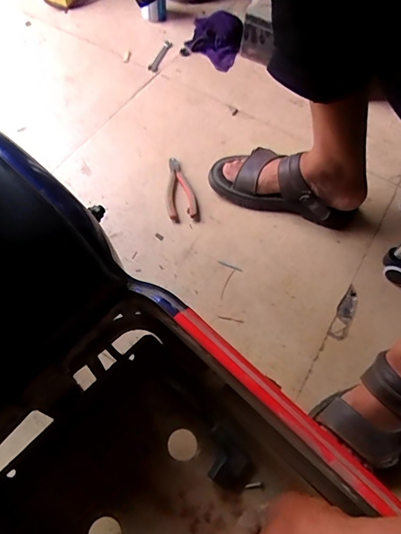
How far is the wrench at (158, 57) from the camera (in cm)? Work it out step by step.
Opposite edges: (168, 41), (151, 71)
Real size across the view ≈ 8.5 cm
Size in the image = √((168 − 151)² + (71 − 41)²) = 34 px
Focal length ≈ 380 px
Depth = focal length × real size ÷ size in the image = 380 × 8.5 ÷ 34 = 95.0 cm
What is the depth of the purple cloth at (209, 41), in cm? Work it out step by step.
Opposite edges: (237, 16), (214, 66)
Real size across the view ≈ 13.4 cm
Size in the image = √((237 − 214)² + (66 − 16)²) = 55 px
Depth = focal length × real size ÷ size in the image = 380 × 13.4 ÷ 55 = 92.6 cm
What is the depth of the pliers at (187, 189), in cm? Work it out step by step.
Opposite edges: (170, 158), (178, 223)
Real size across the view ≈ 12.4 cm
Size in the image = √((178 − 170)² + (223 − 158)²) = 65 px
Depth = focal length × real size ÷ size in the image = 380 × 12.4 ÷ 65 = 72.5 cm
